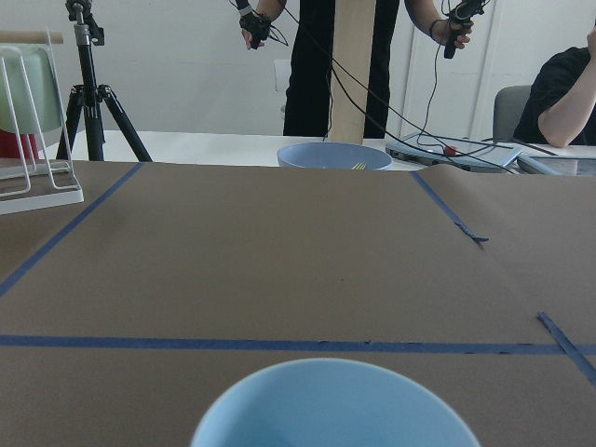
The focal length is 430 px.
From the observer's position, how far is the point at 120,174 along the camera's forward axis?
0.580 meters

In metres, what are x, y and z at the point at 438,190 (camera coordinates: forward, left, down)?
(0.571, -0.184, -0.047)

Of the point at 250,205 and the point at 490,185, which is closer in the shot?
the point at 250,205

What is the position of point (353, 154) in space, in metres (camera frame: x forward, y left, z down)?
(0.811, -0.103, -0.135)

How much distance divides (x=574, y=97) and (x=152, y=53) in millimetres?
1934

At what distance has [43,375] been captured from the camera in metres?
0.248

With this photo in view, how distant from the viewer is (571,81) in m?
1.333

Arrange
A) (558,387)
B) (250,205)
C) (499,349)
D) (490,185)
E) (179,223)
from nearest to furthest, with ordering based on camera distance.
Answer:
(558,387), (499,349), (179,223), (250,205), (490,185)

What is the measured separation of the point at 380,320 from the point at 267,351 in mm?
86

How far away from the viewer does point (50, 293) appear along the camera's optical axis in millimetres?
321

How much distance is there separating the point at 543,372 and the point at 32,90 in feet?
1.728

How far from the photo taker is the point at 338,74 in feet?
3.782

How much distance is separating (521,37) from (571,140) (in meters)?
1.356

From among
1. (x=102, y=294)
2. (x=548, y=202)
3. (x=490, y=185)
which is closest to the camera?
(x=102, y=294)

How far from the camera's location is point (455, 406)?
9.43 inches

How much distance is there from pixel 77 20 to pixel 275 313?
0.666 m

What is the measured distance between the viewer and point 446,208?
51.4cm

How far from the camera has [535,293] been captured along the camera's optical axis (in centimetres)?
35.0

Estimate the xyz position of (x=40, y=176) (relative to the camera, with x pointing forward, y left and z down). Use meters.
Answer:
(0.531, 0.317, -0.061)

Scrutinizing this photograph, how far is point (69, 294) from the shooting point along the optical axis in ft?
1.053

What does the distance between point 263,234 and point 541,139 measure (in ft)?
4.281

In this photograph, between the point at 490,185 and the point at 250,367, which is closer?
the point at 250,367

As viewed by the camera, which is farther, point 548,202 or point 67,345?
point 548,202
